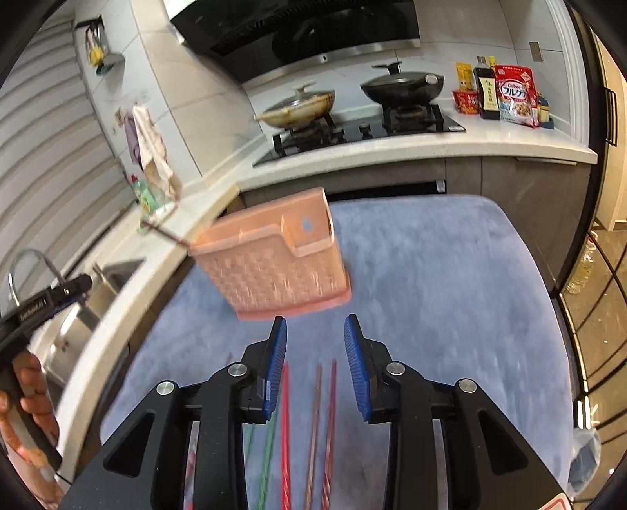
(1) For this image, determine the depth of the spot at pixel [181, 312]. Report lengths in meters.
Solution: 0.435 m
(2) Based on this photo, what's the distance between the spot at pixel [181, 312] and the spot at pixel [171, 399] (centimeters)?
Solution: 44.5 cm
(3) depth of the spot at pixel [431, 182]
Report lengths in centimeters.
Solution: 64.1 cm
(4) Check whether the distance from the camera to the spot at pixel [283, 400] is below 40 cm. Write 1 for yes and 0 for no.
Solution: 1
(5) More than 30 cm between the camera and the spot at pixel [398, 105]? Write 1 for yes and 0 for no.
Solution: 1
